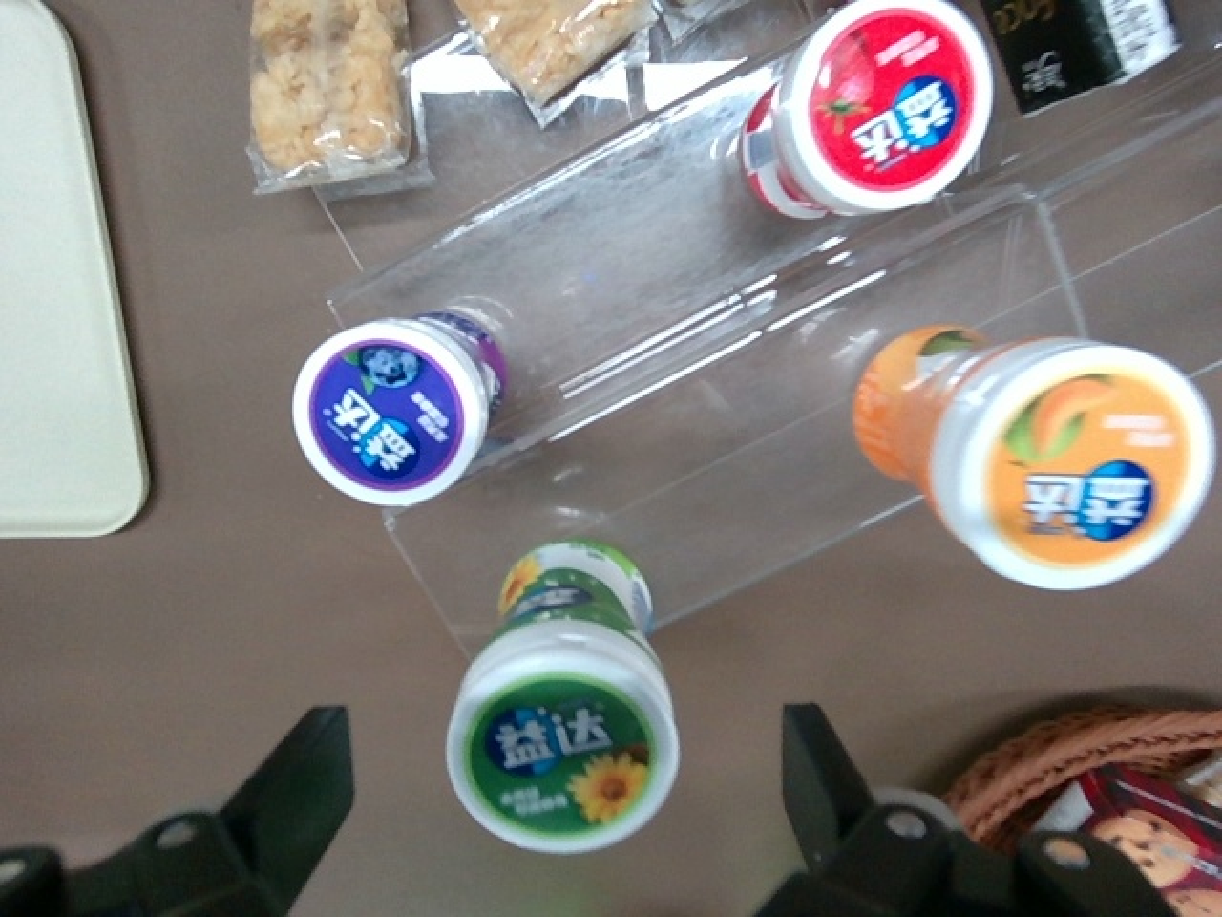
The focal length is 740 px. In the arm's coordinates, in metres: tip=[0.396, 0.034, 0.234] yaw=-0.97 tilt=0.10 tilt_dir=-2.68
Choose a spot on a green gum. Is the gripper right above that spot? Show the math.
Green gum: at (562, 734)
Spot straight below the gripper: (577, 684)
Error right in the image ≈ -0.004 m
Error up in the image ≈ -0.013 m
Image right, in the arm's axes = (cos(yaw), sin(yaw)) = (cos(-0.97), sin(-0.97)) = (0.565, -0.825)
Image up, in the arm's axes = (-sin(yaw), cos(yaw)) = (0.825, 0.565)
Move = error right × image right + error up × image up = -0.004 × (0.565, -0.825) + (-0.013) × (0.825, 0.565) = (-0.013, -0.004) m
Target = tip + move = (0.396, 0.034) + (-0.013, -0.004) = (0.383, 0.030) m
Distance to move = √((-0.013)² + (-0.004)²) = 0.014 m
Lined up (within 0.02 m)? 0.014 < 0.02, so yes
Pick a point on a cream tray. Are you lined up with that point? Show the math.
Cream tray: at (58, 285)
Spot straight below the gripper: (577, 684)
Error right in the image ≈ -0.276 m
Error up in the image ≈ 0.096 m
Image right, in the arm's axes = (cos(yaw), sin(yaw)) = (cos(-0.97), sin(-0.97)) = (0.565, -0.825)
Image up, in the arm's axes = (-sin(yaw), cos(yaw)) = (0.825, 0.565)
Move = error right × image right + error up × image up = -0.276 × (0.565, -0.825) + 0.096 × (0.825, 0.565) = (-0.077, 0.282) m
Target = tip + move = (0.396, 0.034) + (-0.077, 0.282) = (0.319, 0.316) m
Distance to move = √((-0.077)² + 0.282²) = 0.292 m
Lined up (within 0.02 m)? 0.292 ≥ 0.02, so no
